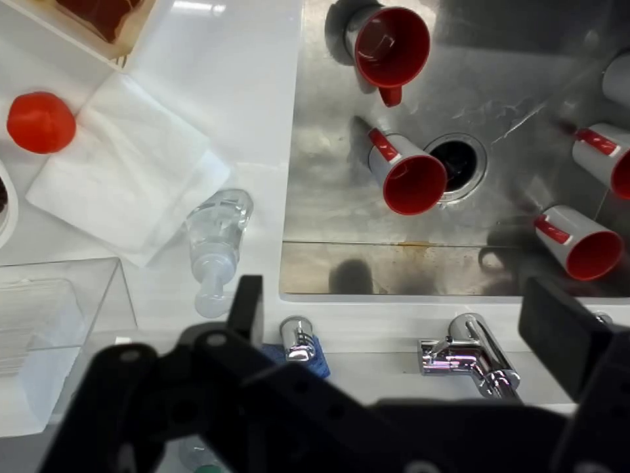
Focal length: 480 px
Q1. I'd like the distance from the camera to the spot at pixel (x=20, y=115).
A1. 444 mm

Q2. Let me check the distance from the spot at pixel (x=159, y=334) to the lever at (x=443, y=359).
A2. 377 mm

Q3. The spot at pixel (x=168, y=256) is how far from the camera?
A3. 585 mm

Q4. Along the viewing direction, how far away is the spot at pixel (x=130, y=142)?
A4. 499 mm

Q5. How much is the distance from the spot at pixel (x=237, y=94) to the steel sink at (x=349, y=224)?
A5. 350 mm

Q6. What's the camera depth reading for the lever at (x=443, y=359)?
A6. 629 mm

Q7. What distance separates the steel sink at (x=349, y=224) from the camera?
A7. 795 mm

